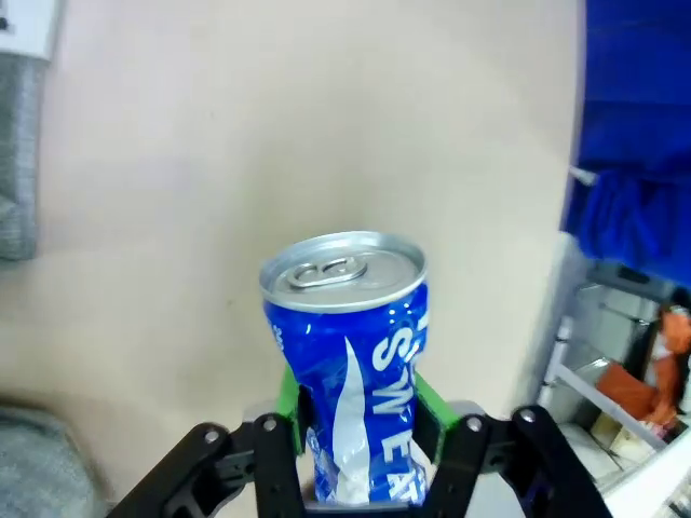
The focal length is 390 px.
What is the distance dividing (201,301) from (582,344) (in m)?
1.82

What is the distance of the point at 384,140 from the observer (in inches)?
7.25

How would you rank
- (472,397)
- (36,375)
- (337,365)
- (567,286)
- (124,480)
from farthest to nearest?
(567,286)
(472,397)
(124,480)
(36,375)
(337,365)

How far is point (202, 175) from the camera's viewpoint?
0.17 m

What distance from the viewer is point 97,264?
0.16 m

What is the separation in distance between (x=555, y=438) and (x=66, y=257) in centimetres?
21.1

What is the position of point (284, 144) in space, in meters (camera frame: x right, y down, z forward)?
(-0.028, -0.056, 0.171)

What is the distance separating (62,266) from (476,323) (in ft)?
0.80

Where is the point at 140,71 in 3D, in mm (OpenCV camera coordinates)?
(-90, -86, 140)

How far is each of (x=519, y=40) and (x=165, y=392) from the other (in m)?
0.29

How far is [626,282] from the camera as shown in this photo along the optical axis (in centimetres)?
124.1

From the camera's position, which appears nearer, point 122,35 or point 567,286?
point 122,35

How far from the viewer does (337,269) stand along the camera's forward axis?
0.385 ft

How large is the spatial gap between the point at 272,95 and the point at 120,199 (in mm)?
84

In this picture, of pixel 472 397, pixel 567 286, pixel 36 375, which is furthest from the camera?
pixel 567 286

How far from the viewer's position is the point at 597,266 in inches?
55.74

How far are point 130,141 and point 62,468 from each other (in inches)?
7.00

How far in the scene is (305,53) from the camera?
0.522 ft

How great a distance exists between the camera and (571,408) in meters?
1.69

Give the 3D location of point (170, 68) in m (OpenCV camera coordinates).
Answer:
(-0.077, -0.087, 0.144)

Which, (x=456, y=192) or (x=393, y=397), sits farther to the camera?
(x=456, y=192)

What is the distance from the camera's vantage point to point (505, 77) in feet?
0.62

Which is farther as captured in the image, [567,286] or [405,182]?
[567,286]
